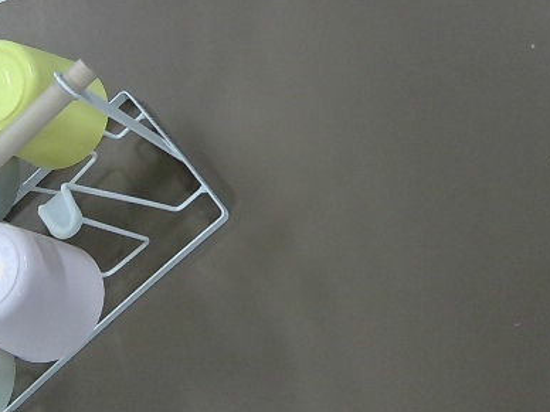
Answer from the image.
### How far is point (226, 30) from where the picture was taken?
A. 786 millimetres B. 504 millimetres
B

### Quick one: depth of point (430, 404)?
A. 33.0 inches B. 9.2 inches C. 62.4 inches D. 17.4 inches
D

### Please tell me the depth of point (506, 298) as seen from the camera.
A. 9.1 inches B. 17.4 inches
B

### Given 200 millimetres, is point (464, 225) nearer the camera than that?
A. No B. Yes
A

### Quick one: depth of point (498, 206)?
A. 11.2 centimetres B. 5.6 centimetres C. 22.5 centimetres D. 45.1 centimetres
D

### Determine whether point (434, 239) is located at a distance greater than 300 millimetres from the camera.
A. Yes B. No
A

